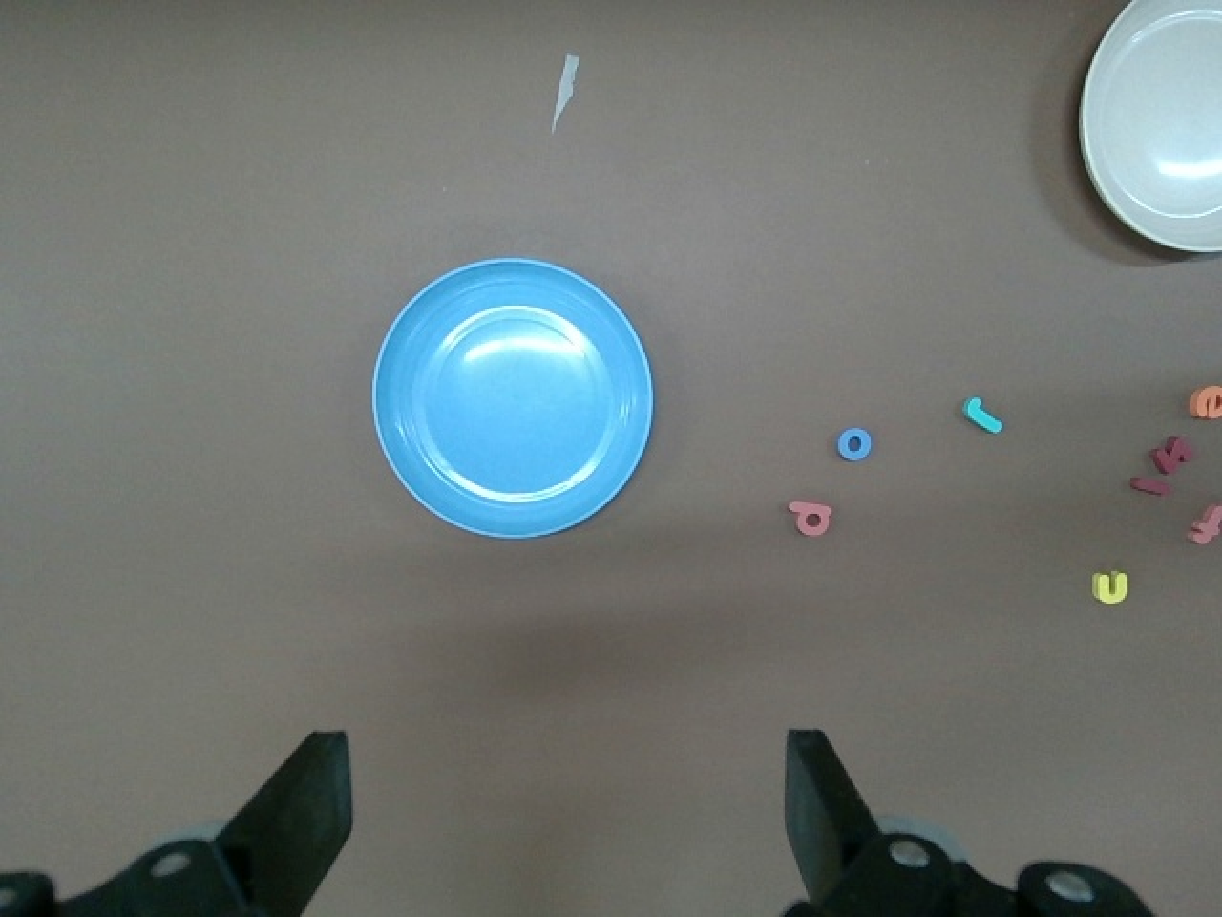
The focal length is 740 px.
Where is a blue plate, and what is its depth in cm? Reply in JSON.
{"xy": [510, 373], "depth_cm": 54.0}
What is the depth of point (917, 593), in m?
0.576
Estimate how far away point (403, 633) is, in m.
0.563
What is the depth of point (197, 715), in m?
0.564
